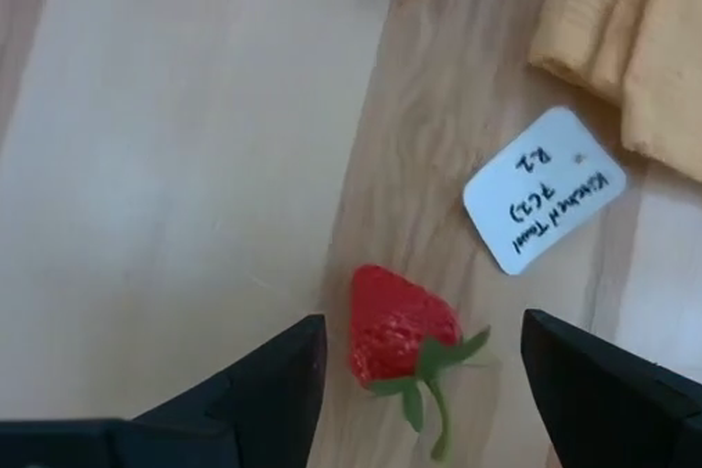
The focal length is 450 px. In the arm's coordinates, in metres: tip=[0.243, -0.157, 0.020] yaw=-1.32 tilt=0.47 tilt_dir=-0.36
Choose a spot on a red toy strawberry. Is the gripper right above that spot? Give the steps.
Red toy strawberry: pixel (409, 344)
Going straight down, the gripper lands at: (420, 331)
Error right in the image ~ -0.003 m
Error up in the image ~ -0.003 m
Image right, in the arm's axes = (cos(yaw), sin(yaw)) = (cos(-1.32), sin(-1.32)) = (0.248, -0.969)
Image up, in the arm's axes = (-sin(yaw), cos(yaw)) = (0.969, 0.248)
Move = error right * image right + error up * image up = -0.003 * (0.248, -0.969) + (-0.003) * (0.969, 0.248) = (-0.004, 0.002) m
Target = tip + move = (0.243, -0.157) + (-0.004, 0.002) = (0.239, -0.155) m
Distance to move = sqrt((-0.004)**2 + 0.002**2) = 0.004 m
Lined up (within 0.02 m)? 0.004 < 0.02, so yes
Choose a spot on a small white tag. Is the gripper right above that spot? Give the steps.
Small white tag: pixel (550, 180)
Going straight down, the gripper lands at: (420, 331)
Error right in the image ~ 0.055 m
Error up in the image ~ 0.045 m
Image right, in the arm's axes = (cos(yaw), sin(yaw)) = (cos(-1.32), sin(-1.32)) = (0.248, -0.969)
Image up, in the arm's axes = (-sin(yaw), cos(yaw)) = (0.969, 0.248)
Move = error right * image right + error up * image up = 0.055 * (0.248, -0.969) + 0.045 * (0.969, 0.248) = (0.057, -0.042) m
Target = tip + move = (0.243, -0.157) + (0.057, -0.042) = (0.300, -0.199) m
Distance to move = sqrt(0.057**2 + (-0.042)**2) = 0.071 m
Lined up (within 0.02 m)? 0.071 >= 0.02, so no
